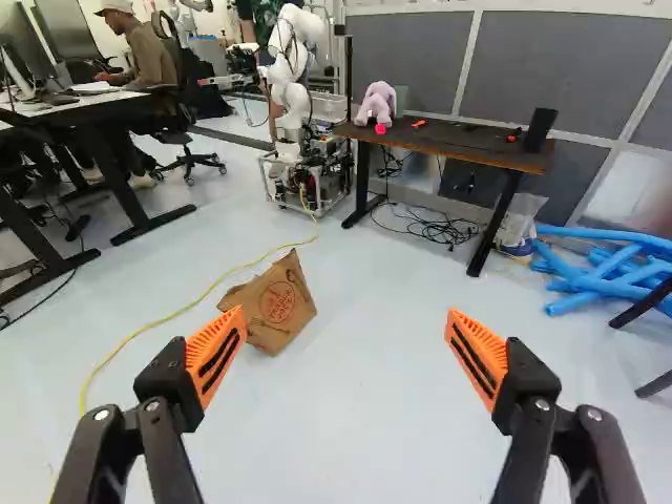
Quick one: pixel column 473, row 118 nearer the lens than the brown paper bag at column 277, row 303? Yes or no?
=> no
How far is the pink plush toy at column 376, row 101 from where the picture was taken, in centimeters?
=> about 141.8 centimeters
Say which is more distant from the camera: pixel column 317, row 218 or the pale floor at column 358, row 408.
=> pixel column 317, row 218
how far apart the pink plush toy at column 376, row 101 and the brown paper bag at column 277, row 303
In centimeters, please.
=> about 123.6 centimeters
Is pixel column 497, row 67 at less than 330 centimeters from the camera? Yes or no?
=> yes
